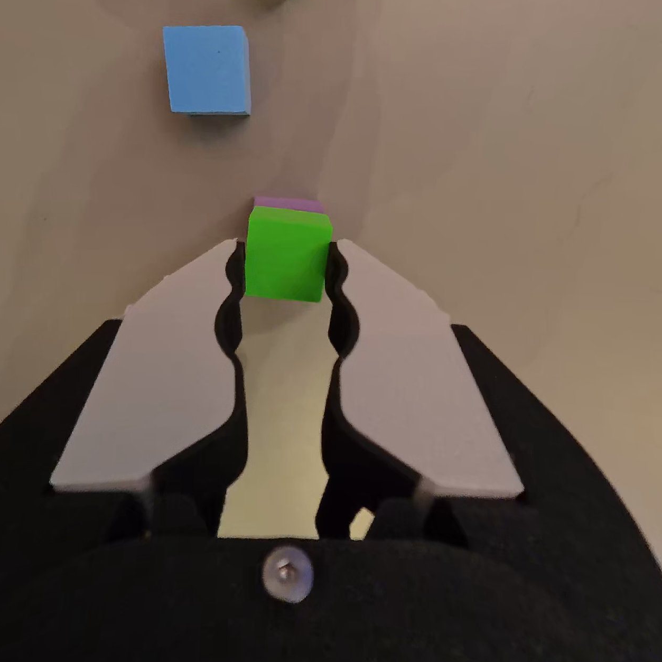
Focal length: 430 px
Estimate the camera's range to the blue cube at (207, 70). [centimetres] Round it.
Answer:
That's 12 cm.
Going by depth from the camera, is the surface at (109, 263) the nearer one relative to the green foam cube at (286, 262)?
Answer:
No
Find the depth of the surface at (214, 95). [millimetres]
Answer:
Approximately 127 mm.
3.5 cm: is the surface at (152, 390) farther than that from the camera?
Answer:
Yes
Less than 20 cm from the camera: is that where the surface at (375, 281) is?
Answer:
Yes
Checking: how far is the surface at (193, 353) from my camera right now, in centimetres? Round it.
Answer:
Depth: 8 cm.
